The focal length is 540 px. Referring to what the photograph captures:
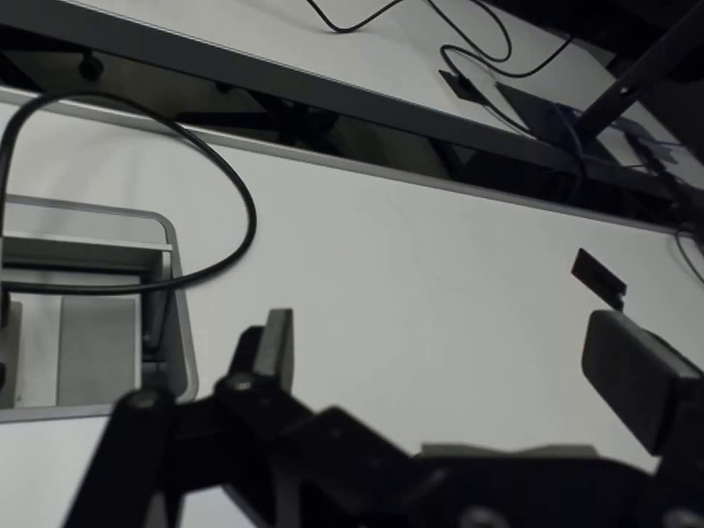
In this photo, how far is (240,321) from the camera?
0.364 meters

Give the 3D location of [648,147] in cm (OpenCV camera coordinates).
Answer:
(63.3, -25.0, 117.0)

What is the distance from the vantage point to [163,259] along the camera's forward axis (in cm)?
35.6

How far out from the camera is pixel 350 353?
15.45 inches

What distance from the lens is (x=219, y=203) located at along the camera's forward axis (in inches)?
16.98

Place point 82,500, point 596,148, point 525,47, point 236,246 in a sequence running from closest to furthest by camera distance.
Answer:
1. point 82,500
2. point 236,246
3. point 596,148
4. point 525,47

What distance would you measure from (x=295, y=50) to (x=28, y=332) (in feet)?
1.613

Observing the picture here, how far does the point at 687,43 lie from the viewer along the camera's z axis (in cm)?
81.0

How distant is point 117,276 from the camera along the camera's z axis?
1.131 feet

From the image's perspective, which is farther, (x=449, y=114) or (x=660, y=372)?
(x=449, y=114)

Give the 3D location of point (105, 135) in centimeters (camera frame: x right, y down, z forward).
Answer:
(-19.4, -10.1, 41.9)

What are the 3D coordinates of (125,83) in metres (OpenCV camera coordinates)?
(-0.595, -0.473, 1.397)

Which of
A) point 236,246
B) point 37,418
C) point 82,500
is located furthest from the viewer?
point 236,246

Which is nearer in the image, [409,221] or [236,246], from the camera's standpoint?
[236,246]

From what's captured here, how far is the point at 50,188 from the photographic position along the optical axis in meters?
0.360

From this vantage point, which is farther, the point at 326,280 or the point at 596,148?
the point at 596,148

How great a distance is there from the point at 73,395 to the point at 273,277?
165 mm

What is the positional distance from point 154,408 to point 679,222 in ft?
3.452

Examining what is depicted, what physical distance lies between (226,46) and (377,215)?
0.830 ft

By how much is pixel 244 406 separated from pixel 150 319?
0.249 m

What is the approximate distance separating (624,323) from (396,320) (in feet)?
0.968

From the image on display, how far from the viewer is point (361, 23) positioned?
32.66 inches

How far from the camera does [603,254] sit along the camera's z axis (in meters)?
0.723
